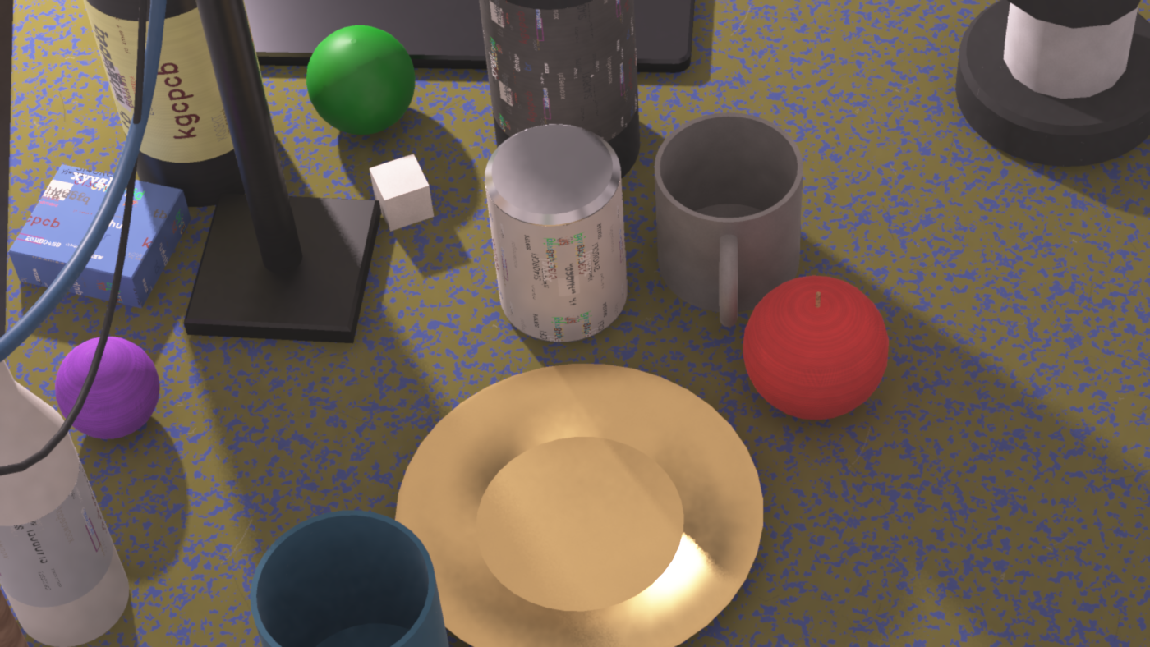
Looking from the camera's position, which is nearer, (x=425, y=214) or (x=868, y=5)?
(x=425, y=214)

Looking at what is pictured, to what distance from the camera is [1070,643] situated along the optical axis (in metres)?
1.12

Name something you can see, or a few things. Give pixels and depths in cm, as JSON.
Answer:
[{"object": "plate", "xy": [583, 511], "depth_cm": 118.0}, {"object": "ball", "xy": [112, 390], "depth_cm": 119.2}]

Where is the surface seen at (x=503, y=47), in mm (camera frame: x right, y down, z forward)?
(-41, -156, 1244)

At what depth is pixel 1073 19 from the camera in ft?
4.05

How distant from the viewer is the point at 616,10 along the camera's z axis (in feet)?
4.03

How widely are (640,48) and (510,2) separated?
0.19 m

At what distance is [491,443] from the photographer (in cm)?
120.5

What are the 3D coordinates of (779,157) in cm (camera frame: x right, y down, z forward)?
(11.7, -9.5, 125.8)

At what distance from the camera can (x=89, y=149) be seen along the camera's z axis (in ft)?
4.51

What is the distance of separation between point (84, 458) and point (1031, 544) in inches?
20.44

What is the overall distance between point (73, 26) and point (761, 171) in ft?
1.57

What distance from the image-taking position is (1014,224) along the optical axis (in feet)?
4.25

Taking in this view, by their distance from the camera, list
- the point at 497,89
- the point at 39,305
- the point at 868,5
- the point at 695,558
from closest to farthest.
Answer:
the point at 39,305 < the point at 695,558 < the point at 497,89 < the point at 868,5

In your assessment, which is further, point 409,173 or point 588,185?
point 409,173

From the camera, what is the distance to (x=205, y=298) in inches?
50.13

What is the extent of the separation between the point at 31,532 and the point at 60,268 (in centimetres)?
25.7

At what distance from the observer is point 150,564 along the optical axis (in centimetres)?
117.9
